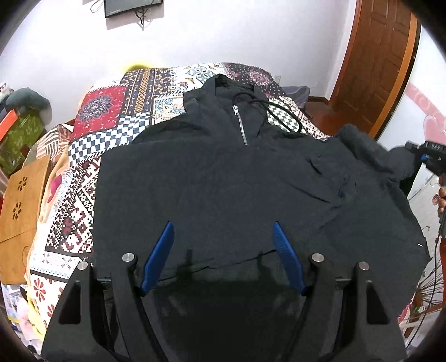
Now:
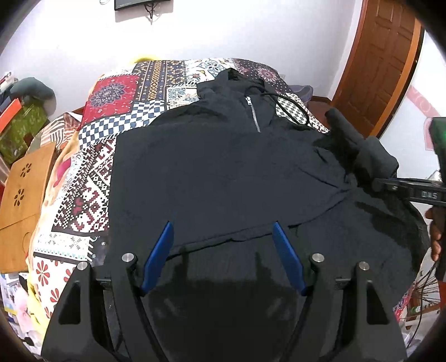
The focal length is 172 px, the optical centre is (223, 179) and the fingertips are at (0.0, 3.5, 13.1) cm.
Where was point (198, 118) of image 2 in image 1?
[178, 134]
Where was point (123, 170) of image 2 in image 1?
[106, 191]
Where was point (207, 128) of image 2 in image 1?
[187, 144]
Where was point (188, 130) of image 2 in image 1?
[168, 148]
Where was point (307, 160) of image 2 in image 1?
[299, 172]
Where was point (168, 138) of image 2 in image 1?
[148, 157]
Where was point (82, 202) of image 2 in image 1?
[71, 223]
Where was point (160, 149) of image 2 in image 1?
[140, 170]
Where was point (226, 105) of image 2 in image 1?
[210, 117]
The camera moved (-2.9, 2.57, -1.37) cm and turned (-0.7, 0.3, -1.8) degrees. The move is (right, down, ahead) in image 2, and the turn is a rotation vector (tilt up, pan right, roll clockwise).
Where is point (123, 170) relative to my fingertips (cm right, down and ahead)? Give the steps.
In image 1: (106, 191)
Lens distortion: too large to triangulate
Depth ≈ 22.9 cm
Right of the camera ≈ -15.2 cm
Down from the camera ≈ -1.3 cm
From the fingertips = (right, down, depth) − fingertips = (-15.2, -1.3, 22.9) − (0.0, 3.5, 13.1) = (-15.2, -4.8, 9.8) cm
If I closed now, would that point be between the fingertips? no
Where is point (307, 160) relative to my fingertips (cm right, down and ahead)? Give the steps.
In image 1: (299, 172)
Lens distortion: too large to triangulate
Depth ≈ 30.5 cm
Right of the camera ≈ 16.4 cm
Down from the camera ≈ -3.6 cm
From the fingertips = (right, down, depth) − fingertips = (16.4, -3.6, 30.5) − (0.0, 3.5, 13.1) = (16.4, -7.1, 17.4) cm
If I closed now, would that point be between the fingertips? no
